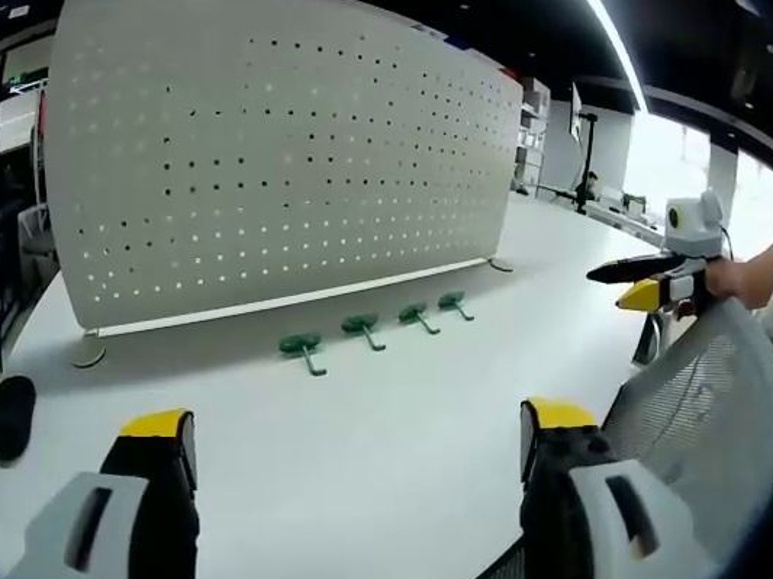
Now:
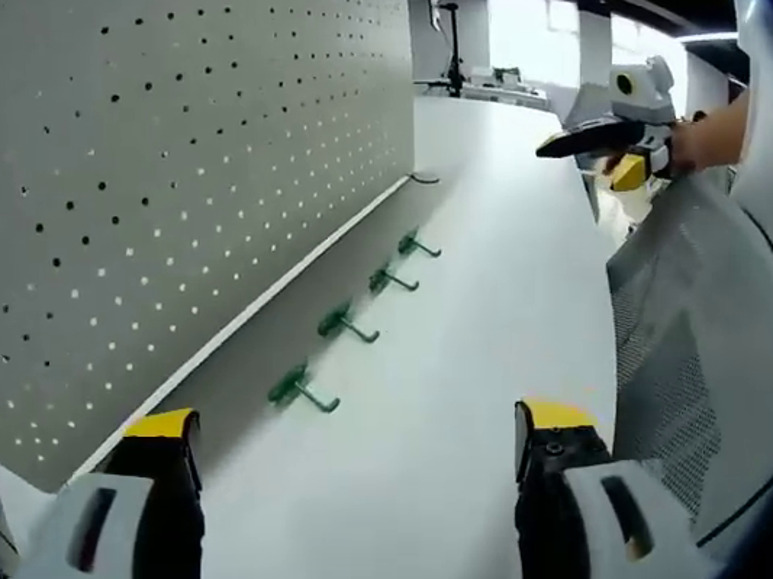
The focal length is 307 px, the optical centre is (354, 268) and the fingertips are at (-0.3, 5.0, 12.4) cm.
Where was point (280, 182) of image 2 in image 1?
[366, 215]
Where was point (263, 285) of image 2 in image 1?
[321, 284]
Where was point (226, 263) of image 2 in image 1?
[302, 252]
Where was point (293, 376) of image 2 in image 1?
[304, 341]
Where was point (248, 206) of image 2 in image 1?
[334, 221]
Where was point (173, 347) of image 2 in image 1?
[237, 287]
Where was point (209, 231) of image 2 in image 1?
[299, 224]
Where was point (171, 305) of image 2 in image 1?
[250, 259]
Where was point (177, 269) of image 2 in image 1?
[265, 239]
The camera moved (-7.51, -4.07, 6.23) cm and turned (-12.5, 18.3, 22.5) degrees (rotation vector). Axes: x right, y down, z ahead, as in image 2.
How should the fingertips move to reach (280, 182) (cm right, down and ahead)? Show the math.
Same point in image 1: (366, 215)
Lens distortion: small
With the camera's turn undone = (366, 215) rotated by (12.5, -18.3, -22.5) degrees = (227, 159)
Disparity in x = 227 - 280 = -53 px
Pixels from centre = 227 - 354 = -127 px
Depth = (focal length * move right - pixels from centre * move ahead) / disparity = (307 * (-7.51) - (-127) * 6.23) / (-53) = (-2305.57 - (-791.21)) / (-53) = -1514.36 / (-53) = 28.6 cm
Right of the camera ≈ -7.3 cm
Down from the camera ≈ -8.5 cm
Offset = (right, down, depth) - fingertips = (-7.3, -8.5, 28.6) - (-0.3, 5.0, 12.4) = (-7.0, -13.5, 16.2) cm
If I closed now, would that point be between the fingertips? no
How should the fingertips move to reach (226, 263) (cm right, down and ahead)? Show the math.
Same point in image 1: (302, 252)
Lens distortion: too large to triangulate
Depth by eye ≈ 25.8 cm
Right of the camera ≈ -11.4 cm
Down from the camera ≈ -0.5 cm
Offset = (right, down, depth) - fingertips = (-11.4, -0.5, 25.8) - (-0.3, 5.0, 12.4) = (-11.1, -5.5, 13.4) cm
If I closed now, would that point be between the fingertips? no
